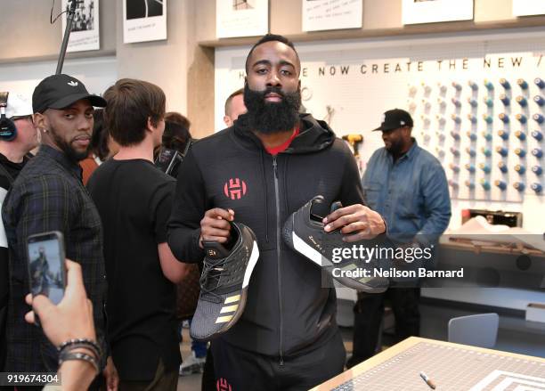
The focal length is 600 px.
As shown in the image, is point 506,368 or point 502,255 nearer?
point 506,368

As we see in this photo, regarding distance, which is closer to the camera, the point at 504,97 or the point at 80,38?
the point at 504,97

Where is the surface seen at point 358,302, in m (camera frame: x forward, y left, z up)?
(4.77, -0.68, -0.85)

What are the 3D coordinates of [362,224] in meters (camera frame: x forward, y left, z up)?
(1.83, -0.28, -0.09)

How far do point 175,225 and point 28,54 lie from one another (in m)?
6.63

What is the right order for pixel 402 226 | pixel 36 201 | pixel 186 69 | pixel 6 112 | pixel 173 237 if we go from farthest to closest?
1. pixel 186 69
2. pixel 402 226
3. pixel 6 112
4. pixel 173 237
5. pixel 36 201

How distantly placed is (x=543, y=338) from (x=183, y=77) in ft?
13.7

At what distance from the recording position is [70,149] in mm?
1888

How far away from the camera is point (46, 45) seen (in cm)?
762

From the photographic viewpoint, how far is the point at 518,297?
203 inches

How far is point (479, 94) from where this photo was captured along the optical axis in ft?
17.0

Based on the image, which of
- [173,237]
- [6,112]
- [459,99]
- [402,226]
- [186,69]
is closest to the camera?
[173,237]

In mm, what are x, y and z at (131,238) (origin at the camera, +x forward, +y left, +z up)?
(2285, 539, -163)

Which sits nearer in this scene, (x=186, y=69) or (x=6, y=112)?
(x=6, y=112)

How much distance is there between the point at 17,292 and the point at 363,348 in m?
3.17

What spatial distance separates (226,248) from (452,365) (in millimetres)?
932

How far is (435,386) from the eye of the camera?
6.26ft

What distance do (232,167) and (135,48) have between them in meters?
4.98

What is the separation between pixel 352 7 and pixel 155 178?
3.63 metres

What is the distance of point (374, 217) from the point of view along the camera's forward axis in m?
1.88

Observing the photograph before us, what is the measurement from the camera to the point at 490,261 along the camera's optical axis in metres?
4.91

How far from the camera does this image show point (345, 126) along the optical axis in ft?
19.2

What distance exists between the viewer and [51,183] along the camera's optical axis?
1.76 metres
